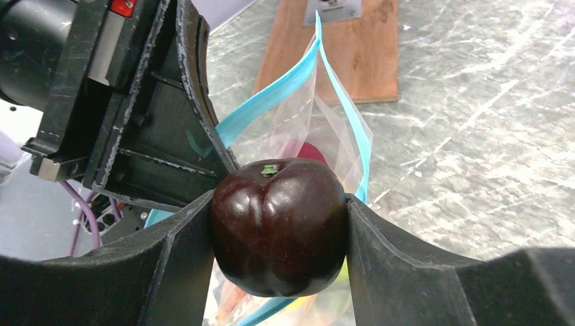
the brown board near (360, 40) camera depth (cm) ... 46.1
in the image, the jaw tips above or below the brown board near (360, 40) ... below
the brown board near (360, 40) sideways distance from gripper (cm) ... right 11.0
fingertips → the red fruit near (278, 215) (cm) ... 3.6
